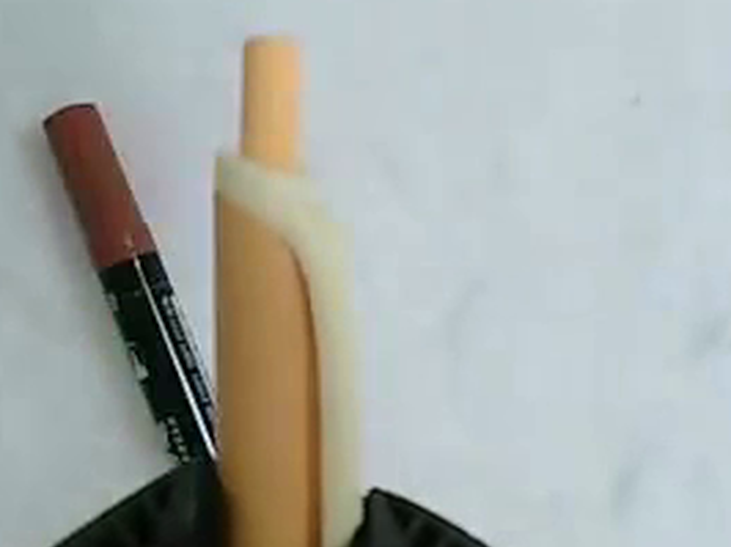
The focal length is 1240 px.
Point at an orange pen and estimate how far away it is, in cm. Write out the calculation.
Pixel: (270, 284)
Opposite edges: (224, 503), (361, 502)
Apparent size = sqrt((361 - 224)^2 + (503 - 502)^2) = 137 px
Physical size ≈ 1.4 cm
Depth = focal length * physical size / apparent size = 1240 * 1.4 / 137 = 12.7 cm
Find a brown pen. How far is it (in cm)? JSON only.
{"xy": [133, 298], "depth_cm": 20.5}
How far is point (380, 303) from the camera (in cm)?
21.3
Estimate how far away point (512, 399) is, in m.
0.214
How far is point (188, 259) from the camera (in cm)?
21.1
